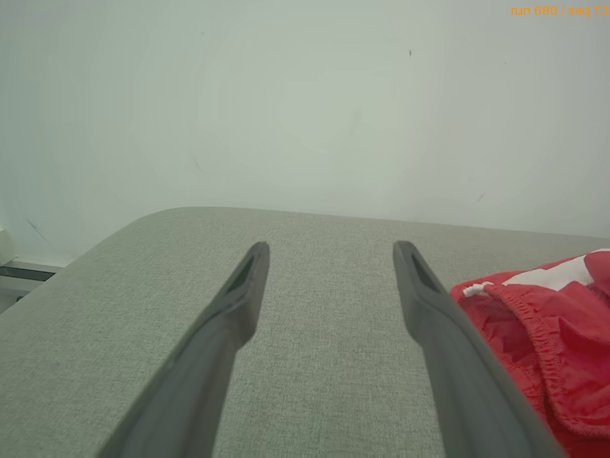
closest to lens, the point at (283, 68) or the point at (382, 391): the point at (382, 391)
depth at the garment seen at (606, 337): 202 mm
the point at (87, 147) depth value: 695 mm
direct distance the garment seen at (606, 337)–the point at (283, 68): 583 mm
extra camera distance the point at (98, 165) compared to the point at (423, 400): 502 mm
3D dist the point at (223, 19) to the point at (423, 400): 639 mm
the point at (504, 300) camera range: 227 mm
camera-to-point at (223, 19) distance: 554 mm
